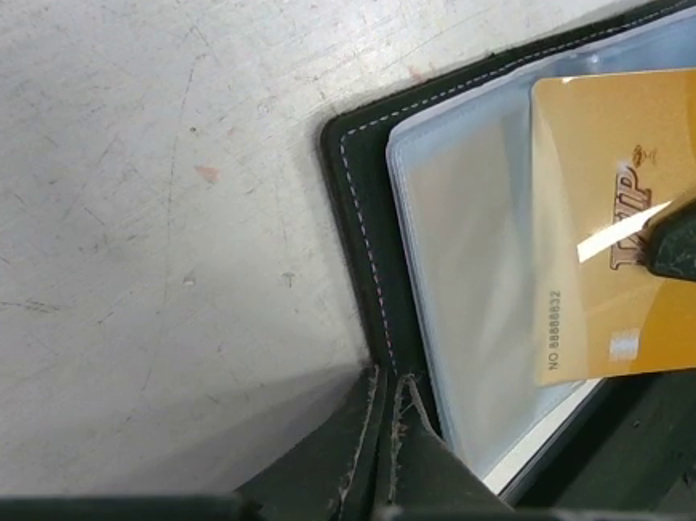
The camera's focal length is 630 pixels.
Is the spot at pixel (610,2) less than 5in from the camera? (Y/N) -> N
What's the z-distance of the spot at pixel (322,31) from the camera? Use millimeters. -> around 126mm
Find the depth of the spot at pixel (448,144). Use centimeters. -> around 14.0cm
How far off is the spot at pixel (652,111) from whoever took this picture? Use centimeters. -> around 15.2cm
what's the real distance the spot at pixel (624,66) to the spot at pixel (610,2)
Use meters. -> around 0.021m
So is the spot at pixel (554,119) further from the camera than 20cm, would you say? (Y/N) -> N
